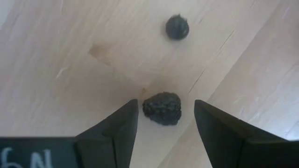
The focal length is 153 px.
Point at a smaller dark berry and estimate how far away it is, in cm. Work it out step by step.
Position in the image: (177, 27)
Opposite edges: (177, 14), (177, 40)
Size in the image = 40 − 14 = 26 px
Actual size ≈ 1.8 cm
Depth = focal length × actual size ÷ size in the image = 153 × 1.8 ÷ 26 = 10.6 cm
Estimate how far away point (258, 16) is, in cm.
11.8
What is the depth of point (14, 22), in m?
0.09
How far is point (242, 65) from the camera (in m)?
0.12
